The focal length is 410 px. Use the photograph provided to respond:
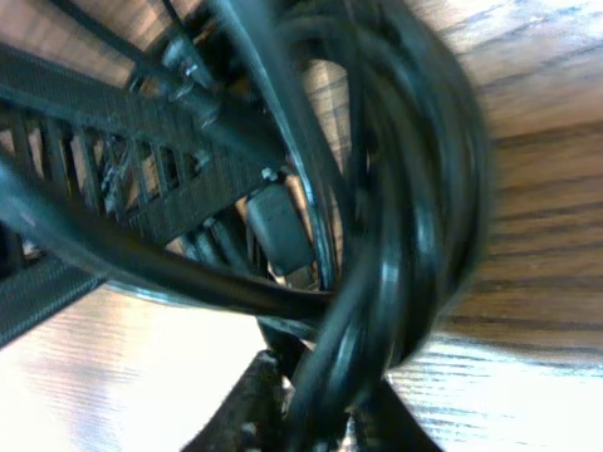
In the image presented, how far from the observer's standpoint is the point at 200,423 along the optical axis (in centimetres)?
17.4

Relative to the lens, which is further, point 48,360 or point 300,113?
point 48,360

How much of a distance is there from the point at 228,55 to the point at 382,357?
8.4 cm

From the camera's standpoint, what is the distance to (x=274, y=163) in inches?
4.12

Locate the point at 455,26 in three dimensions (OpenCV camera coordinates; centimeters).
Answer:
(3.2, -4.2, 8.3)

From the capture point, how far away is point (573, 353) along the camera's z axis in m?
0.085

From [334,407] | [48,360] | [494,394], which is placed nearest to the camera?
[334,407]

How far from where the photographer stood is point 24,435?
30.7 centimetres

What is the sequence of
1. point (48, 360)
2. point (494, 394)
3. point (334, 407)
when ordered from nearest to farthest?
point (334, 407) < point (494, 394) < point (48, 360)

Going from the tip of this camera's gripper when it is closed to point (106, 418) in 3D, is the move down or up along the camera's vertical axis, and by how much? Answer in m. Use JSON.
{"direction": "down", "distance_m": 0.069}

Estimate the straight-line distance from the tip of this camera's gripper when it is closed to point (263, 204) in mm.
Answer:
44

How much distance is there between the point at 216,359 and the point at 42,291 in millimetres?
91

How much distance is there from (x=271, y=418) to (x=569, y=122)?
0.254 feet

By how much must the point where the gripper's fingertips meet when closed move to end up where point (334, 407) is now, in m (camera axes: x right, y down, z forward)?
(0.001, 0.000, -0.018)

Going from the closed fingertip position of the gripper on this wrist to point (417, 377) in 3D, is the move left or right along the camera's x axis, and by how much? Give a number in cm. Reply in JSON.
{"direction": "right", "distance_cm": 2.6}

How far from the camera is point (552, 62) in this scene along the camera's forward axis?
0.075m

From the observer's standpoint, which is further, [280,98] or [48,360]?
[48,360]

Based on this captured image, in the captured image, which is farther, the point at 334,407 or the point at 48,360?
the point at 48,360

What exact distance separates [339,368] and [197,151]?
0.186 ft

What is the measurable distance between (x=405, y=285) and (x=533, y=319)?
0.034 meters

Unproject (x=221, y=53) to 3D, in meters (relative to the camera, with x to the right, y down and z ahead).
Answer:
(-0.021, -0.046, 0.108)

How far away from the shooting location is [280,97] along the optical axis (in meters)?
0.090

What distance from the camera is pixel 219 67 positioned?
4.29 inches

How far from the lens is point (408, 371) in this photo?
0.110 meters

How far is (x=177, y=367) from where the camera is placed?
17.2 centimetres

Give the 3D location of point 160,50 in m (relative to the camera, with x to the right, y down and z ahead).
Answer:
(-0.042, -0.053, 0.125)
